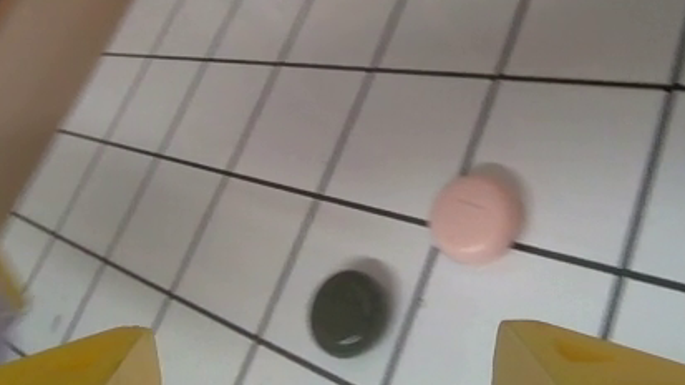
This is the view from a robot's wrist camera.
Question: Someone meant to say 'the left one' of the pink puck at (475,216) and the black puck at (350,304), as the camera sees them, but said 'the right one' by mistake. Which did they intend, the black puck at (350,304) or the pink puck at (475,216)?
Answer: The black puck

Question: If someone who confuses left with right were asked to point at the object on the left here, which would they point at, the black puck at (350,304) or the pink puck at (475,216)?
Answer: The pink puck

